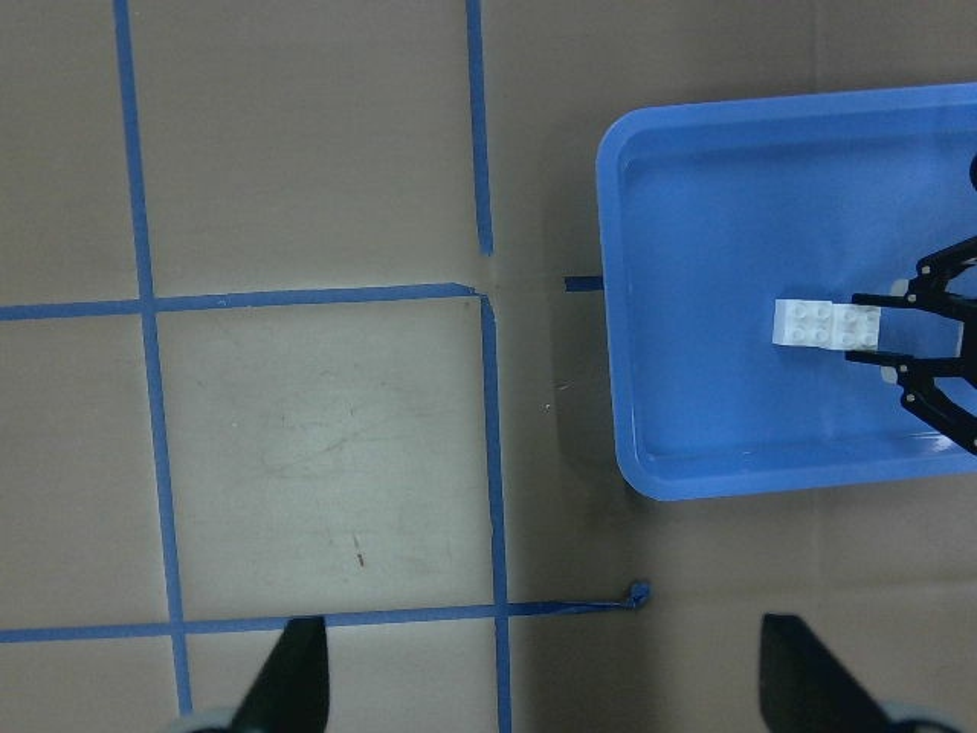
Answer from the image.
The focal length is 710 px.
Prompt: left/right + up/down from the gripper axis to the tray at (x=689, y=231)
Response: Right 0.128 m, up 0.119 m.

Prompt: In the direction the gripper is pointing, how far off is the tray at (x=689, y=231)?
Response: 0.358 m.

